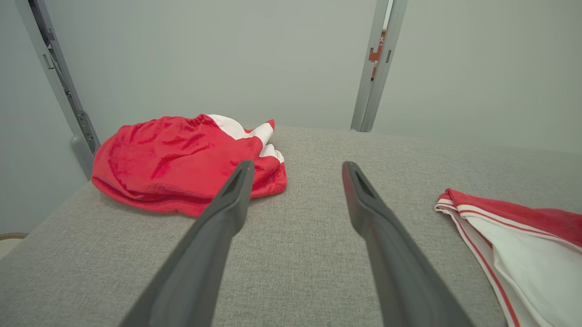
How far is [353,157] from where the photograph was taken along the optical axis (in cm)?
35.4

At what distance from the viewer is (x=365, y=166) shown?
1.079 feet

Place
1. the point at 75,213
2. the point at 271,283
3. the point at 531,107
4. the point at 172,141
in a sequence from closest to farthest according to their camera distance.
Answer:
the point at 271,283 < the point at 75,213 < the point at 172,141 < the point at 531,107

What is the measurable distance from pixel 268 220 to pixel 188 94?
25.54 inches

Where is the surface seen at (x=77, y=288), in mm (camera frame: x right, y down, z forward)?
(-179, 111, 175)

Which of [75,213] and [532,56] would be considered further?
[532,56]

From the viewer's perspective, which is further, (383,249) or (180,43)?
(180,43)

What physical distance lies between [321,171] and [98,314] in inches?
10.43

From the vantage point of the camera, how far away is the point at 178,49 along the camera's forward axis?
660 mm

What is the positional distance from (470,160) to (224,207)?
0.448 metres

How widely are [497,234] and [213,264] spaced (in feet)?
0.936

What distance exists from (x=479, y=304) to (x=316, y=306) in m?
0.139

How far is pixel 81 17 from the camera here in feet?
2.028

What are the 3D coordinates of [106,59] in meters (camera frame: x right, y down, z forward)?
(-0.588, -0.309, 0.681)

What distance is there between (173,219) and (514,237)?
0.362 m

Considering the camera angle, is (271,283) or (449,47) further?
(449,47)

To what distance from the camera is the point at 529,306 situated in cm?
17.2

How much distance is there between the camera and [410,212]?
25.6 centimetres

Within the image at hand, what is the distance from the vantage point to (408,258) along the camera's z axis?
0.061 meters

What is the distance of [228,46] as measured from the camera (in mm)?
650

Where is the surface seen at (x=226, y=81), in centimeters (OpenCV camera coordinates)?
(-20.4, -24.0, 70.5)

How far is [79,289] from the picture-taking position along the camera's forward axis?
0.174m

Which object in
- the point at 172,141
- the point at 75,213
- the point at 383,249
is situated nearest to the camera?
the point at 383,249
